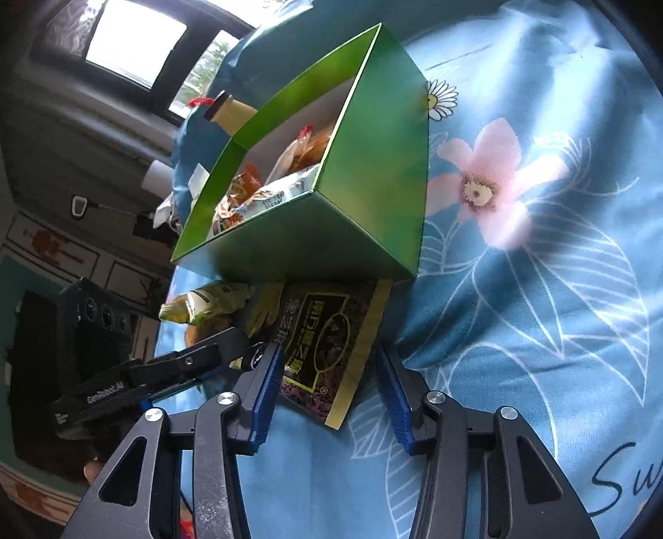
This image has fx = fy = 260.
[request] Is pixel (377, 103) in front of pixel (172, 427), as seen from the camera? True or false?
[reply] false
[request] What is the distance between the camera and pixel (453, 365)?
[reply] 90 millimetres
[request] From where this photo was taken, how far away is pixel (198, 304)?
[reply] 192 millimetres
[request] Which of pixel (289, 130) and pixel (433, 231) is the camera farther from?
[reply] pixel (289, 130)
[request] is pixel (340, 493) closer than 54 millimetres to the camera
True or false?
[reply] false
